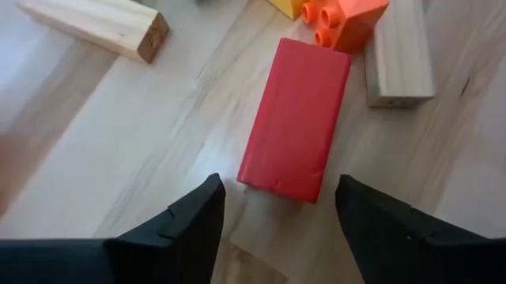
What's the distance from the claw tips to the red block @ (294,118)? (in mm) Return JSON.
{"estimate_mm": 32}
